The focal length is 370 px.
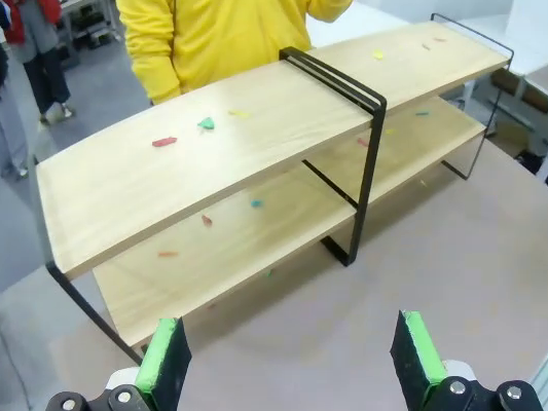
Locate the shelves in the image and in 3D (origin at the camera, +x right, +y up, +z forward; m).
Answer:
(233, 147), at (-0.046, 0.067, 0.422)

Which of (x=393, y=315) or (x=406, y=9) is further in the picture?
(x=406, y=9)

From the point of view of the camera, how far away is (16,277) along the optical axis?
1524mm

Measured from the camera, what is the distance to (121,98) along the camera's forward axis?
251.3cm

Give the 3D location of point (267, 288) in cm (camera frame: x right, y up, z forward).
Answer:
(-1.2, -15.2, 67.6)

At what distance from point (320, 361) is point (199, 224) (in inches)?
11.78

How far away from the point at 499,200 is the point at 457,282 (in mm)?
282

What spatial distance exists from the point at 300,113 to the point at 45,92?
2468 mm

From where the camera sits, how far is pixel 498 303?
618 mm

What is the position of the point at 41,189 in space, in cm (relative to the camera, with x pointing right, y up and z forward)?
(-28.8, 2.3, 40.0)

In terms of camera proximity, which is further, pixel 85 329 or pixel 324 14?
pixel 324 14

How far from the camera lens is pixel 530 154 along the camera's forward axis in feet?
6.304

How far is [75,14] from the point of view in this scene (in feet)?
10.222

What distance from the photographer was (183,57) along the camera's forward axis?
0.696 meters

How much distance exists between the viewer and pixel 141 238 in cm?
35.3

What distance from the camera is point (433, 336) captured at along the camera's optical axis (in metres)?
0.590

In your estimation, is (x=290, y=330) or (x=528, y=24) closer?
(x=290, y=330)

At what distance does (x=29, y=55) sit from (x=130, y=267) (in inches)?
86.81
